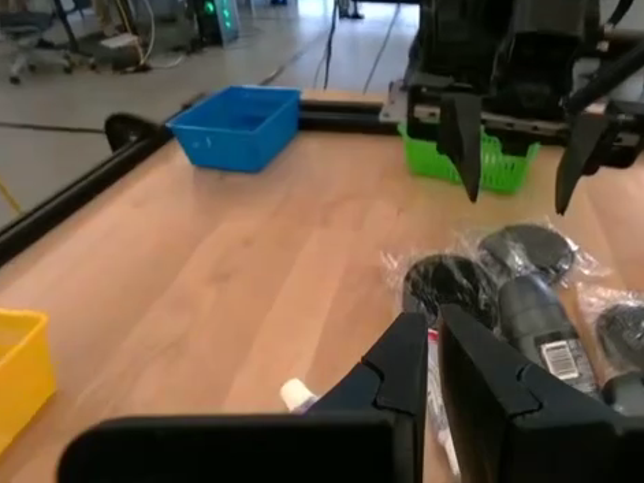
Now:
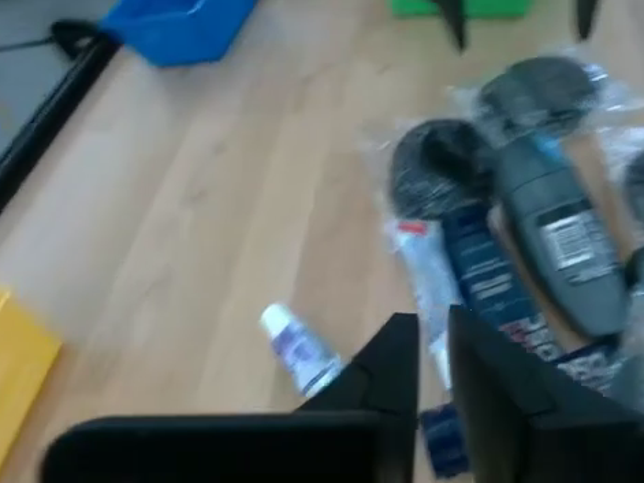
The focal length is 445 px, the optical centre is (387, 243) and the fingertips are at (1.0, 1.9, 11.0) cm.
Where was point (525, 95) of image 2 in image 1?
[518, 249]
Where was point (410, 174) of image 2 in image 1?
[422, 291]
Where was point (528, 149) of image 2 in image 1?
[526, 285]
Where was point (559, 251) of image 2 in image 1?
[553, 366]
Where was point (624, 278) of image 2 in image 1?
[603, 397]
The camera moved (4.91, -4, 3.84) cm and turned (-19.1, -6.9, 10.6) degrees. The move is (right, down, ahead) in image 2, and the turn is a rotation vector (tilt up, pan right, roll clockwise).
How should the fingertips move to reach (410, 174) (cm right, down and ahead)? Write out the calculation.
In image 1: (422, 291)
Lens distortion: small
Corrected for the turn = (422, 291) rotated by (19.1, 6.9, -10.6) degrees = (473, 128)
Parallax in x = 473 − 410 = 63 px
Pixels from centre = 473 − 387 = 86 px
Depth = (focal length × move right − pixels from centre × move ahead) ÷ parallax = (445 × 4.91 − 86 × 3.84) ÷ 63 = (2184.95 − 330.24) ÷ 63 = 1854.71 ÷ 63 = 29.4 cm
Right of the camera = (x − centre x) × depth ÷ focal length = (410 − 387) × 29.4 ÷ 445 = 1.5 cm
Down from the camera = (y − centre y) × depth ÷ focal length = (174 − 243) × 29.4 ÷ 445 = -4.6 cm
From the fingertips = (right, down, depth) − fingertips = (1.5, -4.6, 29.4) − (1.0, 1.9, 11.0) = (0.5, -6.5, 18.4) cm
Between the fingers? no
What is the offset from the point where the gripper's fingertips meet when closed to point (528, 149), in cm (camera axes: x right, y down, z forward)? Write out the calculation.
In image 1: (526, 285)
Lens distortion: small
Corrected for the turn = (526, 285) rotated by (19.1, 6.9, -10.6) degrees = (585, 99)
Parallax in x = 585 − 528 = 57 px
Pixels from centre = 585 − 387 = 198 px
Depth = (focal length × move right − pixels from centre × move ahead) ÷ parallax = (445 × 4.91 − 198 × 3.84) ÷ 57 = (2184.95 − 760.32) ÷ 57 = 1424.63 ÷ 57 = 25.0 cm
Right of the camera = (x − centre x) × depth ÷ focal length = (528 − 387) × 25.0 ÷ 445 = 7.9 cm
Down from the camera = (y − centre y) × depth ÷ focal length = (149 − 243) × 25.0 ÷ 445 = -5.3 cm
From the fingertips = (right, down, depth) − fingertips = (7.9, -5.3, 25.0) − (1.0, 1.9, 11.0) = (6.9, -7.2, 14.0) cm
Between the fingers? no
